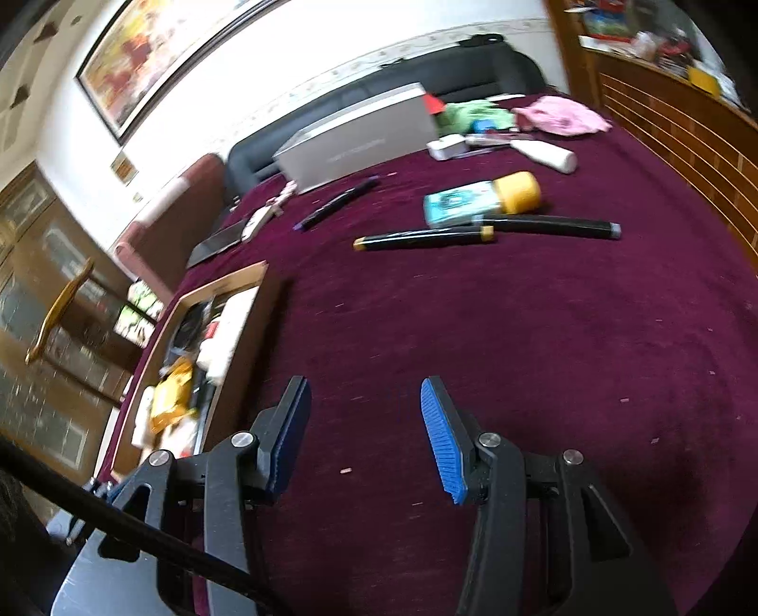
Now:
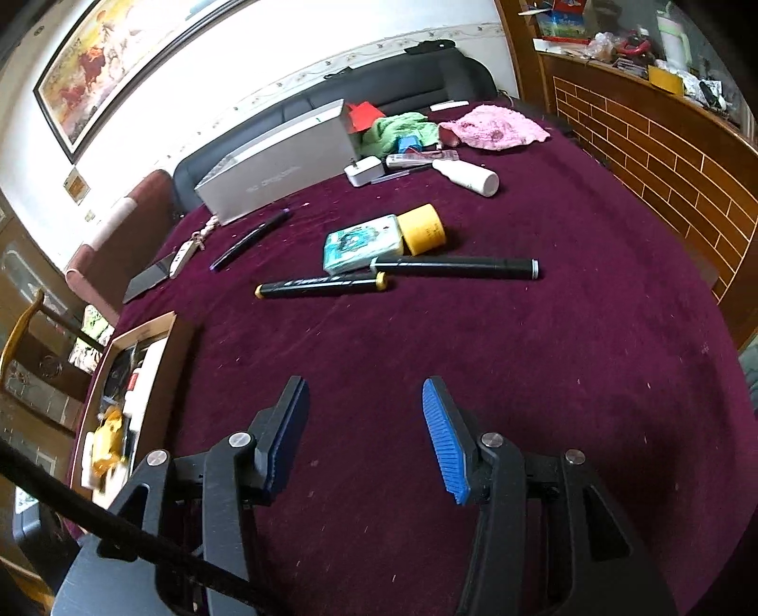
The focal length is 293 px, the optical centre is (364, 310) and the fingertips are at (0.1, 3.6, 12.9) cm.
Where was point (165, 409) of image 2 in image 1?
[250, 358]
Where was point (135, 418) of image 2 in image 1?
[215, 364]
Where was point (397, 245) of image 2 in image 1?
[498, 204]
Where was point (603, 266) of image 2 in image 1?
[668, 234]
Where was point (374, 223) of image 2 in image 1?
[471, 187]
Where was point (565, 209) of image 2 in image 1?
[632, 188]
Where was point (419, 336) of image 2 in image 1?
[527, 281]
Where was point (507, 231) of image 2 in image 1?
[587, 201]
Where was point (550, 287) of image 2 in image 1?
[629, 247]
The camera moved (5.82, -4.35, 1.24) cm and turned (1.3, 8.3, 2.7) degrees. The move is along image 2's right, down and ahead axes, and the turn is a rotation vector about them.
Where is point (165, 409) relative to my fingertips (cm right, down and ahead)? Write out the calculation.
Same point in image 1: (250, 358)
Lens distortion: too large to triangulate
Estimated depth ≈ 24.4 cm
Right of the camera ≈ -21.0 cm
Down from the camera ≈ 10.4 cm
From the fingertips = (right, down, depth) − fingertips = (-21.0, 10.4, 24.4) − (0.1, 3.6, 12.9) = (-21.1, 6.8, 11.5) cm
Would closing now pinch that exact spot? no
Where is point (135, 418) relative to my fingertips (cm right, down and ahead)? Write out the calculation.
Same point in image 1: (215, 364)
Lens distortion: too large to triangulate
Estimated depth ≈ 21.9 cm
Right of the camera ≈ -23.9 cm
Down from the camera ≈ 11.2 cm
From the fingertips = (right, down, depth) − fingertips = (-23.9, 11.2, 21.9) − (0.1, 3.6, 12.9) = (-24.0, 7.6, 9.0) cm
Would closing now pinch that exact spot? no
